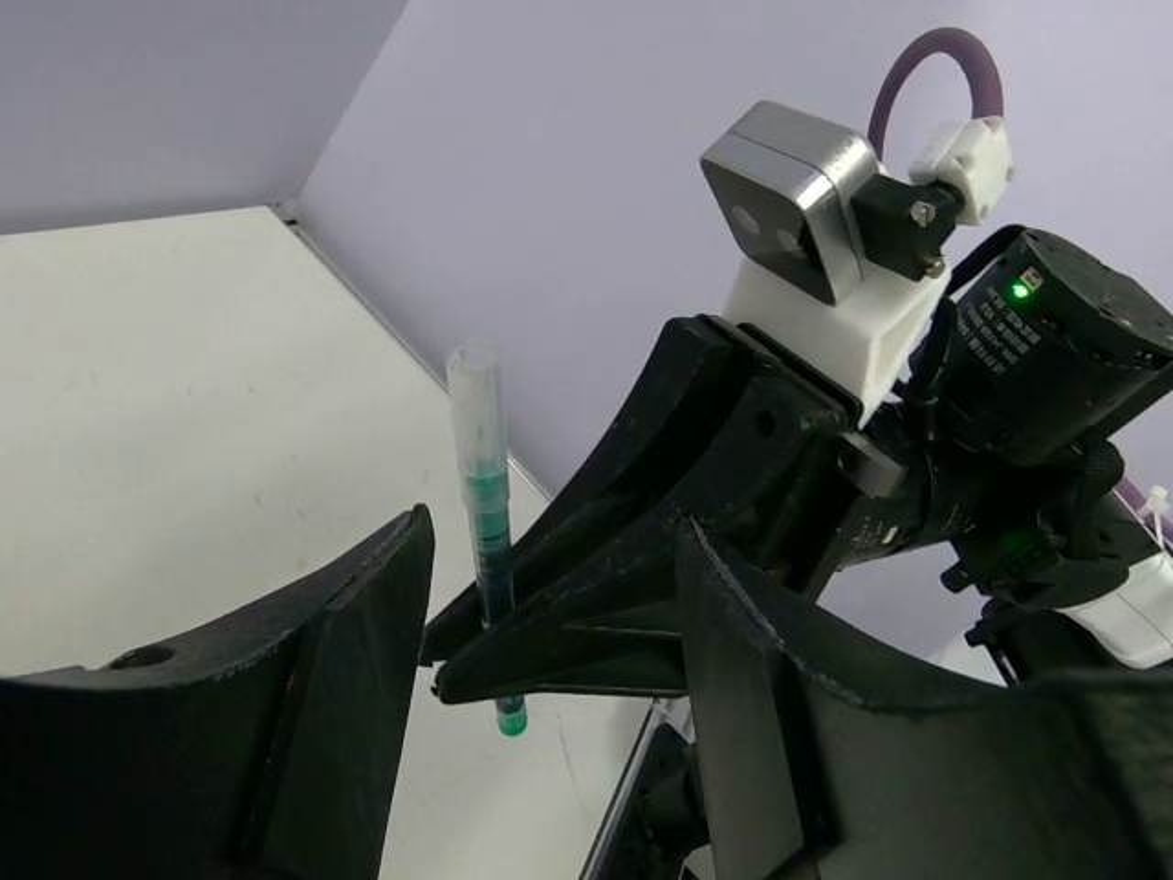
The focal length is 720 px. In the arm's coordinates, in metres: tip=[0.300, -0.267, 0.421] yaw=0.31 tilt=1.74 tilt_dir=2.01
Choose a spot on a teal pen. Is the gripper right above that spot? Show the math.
Teal pen: at (473, 367)
Where the gripper would land: below the image
Gap right in the image ≈ -0.032 m
Gap up in the image ≈ 0.015 m
Image right, in the arm's axes = (cos(yaw), sin(yaw)) = (cos(0.31), sin(0.31)) = (0.952, 0.305)
Image up, in the arm's axes = (-sin(yaw), cos(yaw)) = (-0.305, 0.952)
Move = gap right * image right + gap up * image up = -0.032 * (0.952, 0.305) + 0.015 * (-0.305, 0.952) = (-0.035, 0.005) m
Target = tip + move = (0.300, -0.267) + (-0.035, 0.005) = (0.265, -0.262) m
Distance to move = sqrt((-0.035)^2 + 0.005^2) = 0.035 m
Lined up (within 0.02 m)? 0.035 >= 0.02, so no
